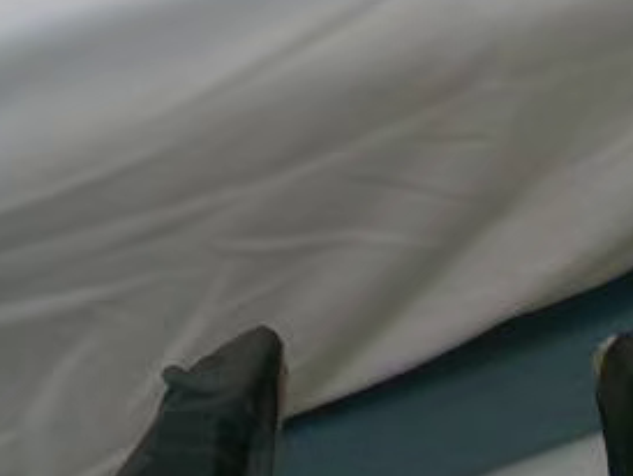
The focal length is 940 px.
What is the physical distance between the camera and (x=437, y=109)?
278mm

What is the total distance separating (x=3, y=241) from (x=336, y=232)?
10.1cm

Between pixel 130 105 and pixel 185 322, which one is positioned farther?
pixel 185 322

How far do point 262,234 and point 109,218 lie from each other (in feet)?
0.158

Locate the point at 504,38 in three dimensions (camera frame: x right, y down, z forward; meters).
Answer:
(0.054, -0.057, 0.267)

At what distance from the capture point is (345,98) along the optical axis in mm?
265

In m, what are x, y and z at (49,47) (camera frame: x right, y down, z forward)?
(-0.066, -0.047, 0.236)

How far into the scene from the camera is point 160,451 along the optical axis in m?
0.078

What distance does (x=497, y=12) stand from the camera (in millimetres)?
261

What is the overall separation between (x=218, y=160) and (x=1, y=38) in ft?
0.217

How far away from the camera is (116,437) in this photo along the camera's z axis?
34.4 centimetres

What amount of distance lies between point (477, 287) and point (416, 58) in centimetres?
11.3

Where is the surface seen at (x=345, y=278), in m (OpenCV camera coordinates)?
(0.010, 0.014, 0.321)

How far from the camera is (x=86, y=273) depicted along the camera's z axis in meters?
0.283

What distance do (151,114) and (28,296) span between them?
73mm

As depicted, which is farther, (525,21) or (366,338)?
(366,338)

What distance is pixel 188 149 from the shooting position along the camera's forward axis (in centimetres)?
26.2

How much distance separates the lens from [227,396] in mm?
86

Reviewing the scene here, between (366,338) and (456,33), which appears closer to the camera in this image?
(456,33)

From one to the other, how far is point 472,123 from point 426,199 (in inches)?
1.22

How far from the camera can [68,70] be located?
0.239 metres
